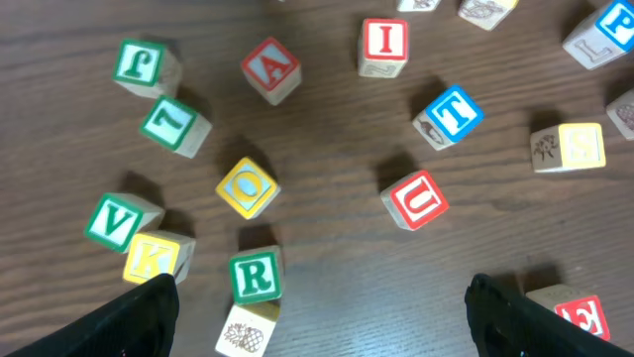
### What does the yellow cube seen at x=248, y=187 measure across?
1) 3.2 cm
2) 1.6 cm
1)

